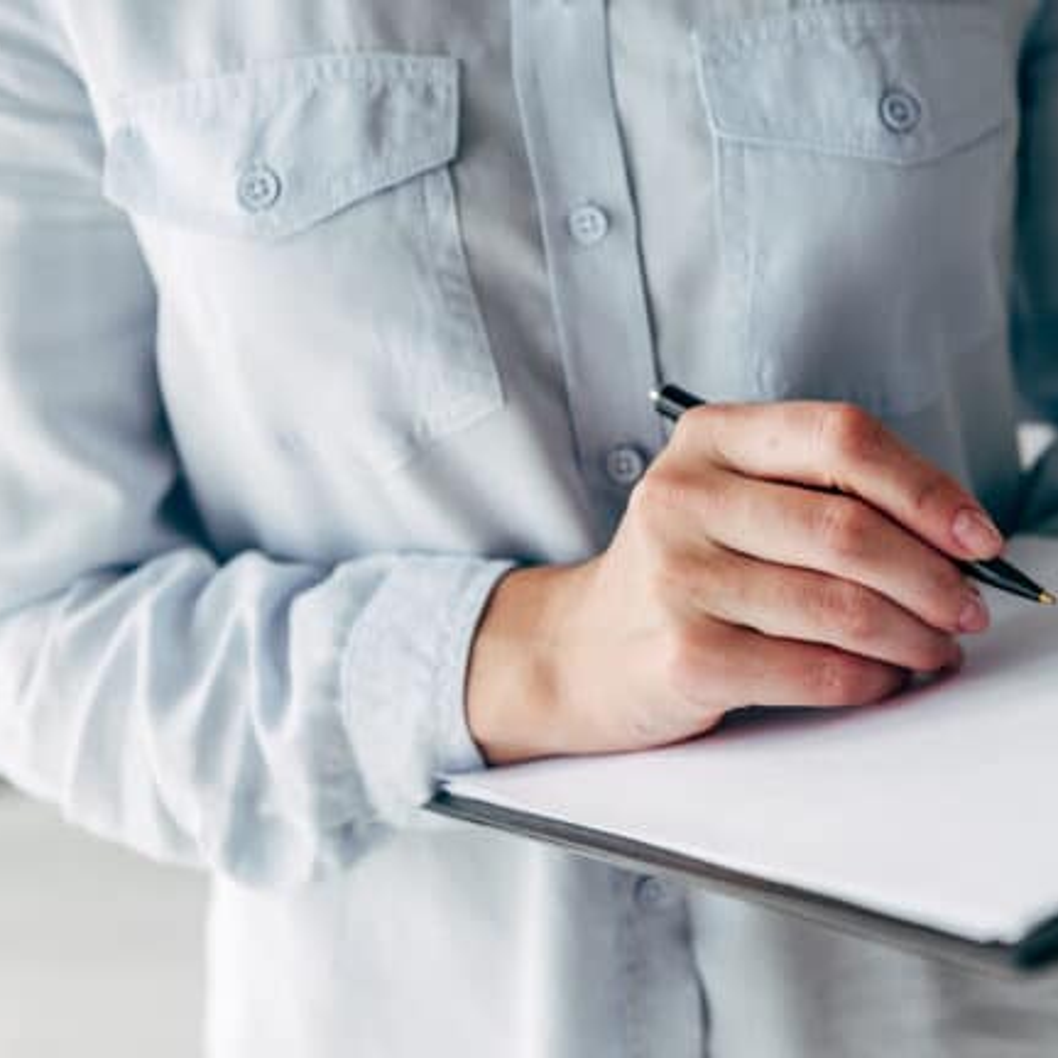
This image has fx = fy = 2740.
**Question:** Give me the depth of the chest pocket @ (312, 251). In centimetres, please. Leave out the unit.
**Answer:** 81.5

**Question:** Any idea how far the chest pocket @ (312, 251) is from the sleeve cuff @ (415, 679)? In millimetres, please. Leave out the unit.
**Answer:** 133

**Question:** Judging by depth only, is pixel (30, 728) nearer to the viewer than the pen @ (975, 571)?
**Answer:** No

